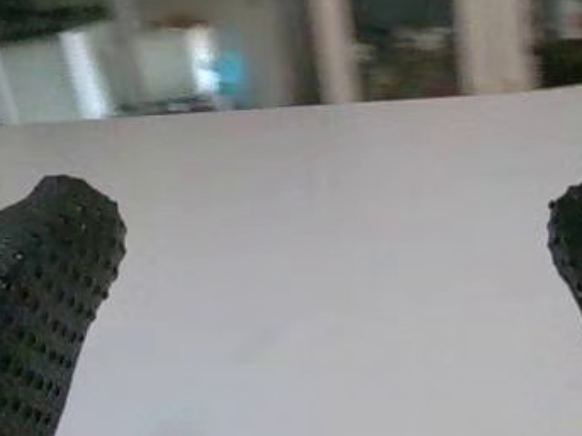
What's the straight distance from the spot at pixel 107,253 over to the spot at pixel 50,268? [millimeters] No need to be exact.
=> 19 mm
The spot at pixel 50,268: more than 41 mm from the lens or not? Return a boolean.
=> true
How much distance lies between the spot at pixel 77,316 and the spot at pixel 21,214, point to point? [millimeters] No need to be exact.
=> 15 mm
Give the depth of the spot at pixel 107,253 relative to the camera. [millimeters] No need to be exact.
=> 100 mm
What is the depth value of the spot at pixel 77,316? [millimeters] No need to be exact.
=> 90 mm
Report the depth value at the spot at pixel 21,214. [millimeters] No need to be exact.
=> 85 mm
